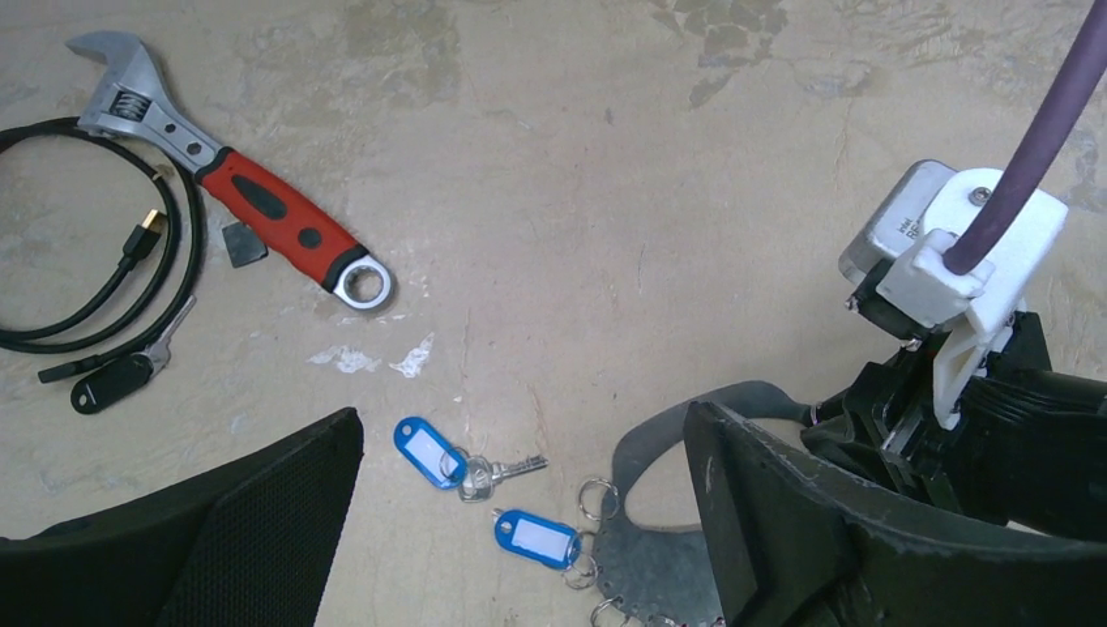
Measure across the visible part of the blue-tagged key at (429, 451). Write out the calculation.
Actual span ≈ 4.9 cm
Edges: (400, 422), (460, 482)
Apparent span = √((460 - 400)² + (482 - 422)²) = 85 px
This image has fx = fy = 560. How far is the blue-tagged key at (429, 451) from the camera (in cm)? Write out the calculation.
Distance from the camera = focal length × actual span / apparent span = 560 × 4.9 / 85 = 32.3 cm
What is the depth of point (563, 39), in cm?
36.1
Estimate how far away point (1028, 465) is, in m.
0.183
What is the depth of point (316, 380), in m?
0.326
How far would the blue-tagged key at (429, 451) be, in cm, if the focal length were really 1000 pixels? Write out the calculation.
Distance from the camera = focal length × actual span / apparent span = 1000 × 4.9 / 85 = 57.6 cm
